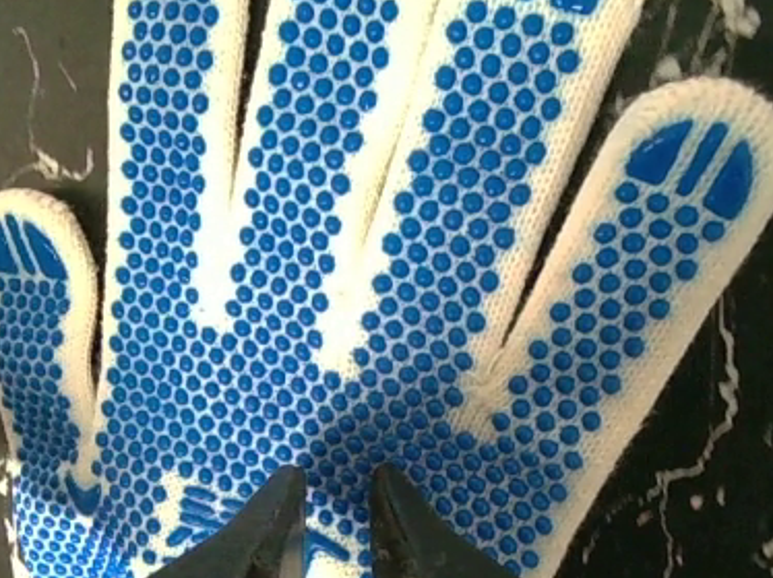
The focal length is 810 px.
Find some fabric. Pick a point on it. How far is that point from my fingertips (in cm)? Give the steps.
Where the fingertips would meet: pixel (339, 485), depth ≈ 14.9 cm
Fabric: pixel (313, 308), depth ≈ 14.4 cm
Forward = object depth - fingertip depth = 14.4 - 14.9 = -0.5 cm
Right of the fingertips ≈ -0.5 cm
Down from the fingertips ≈ -3.2 cm
Straight-line distance = sqrt(forward^2 + right^2 + down^2) = sqrt((-0.5)^2 + (-0.5)^2 + (-3.2)^2) = 3.3 cm
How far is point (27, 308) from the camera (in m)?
0.17
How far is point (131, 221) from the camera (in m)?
0.16
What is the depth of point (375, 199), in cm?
13.5
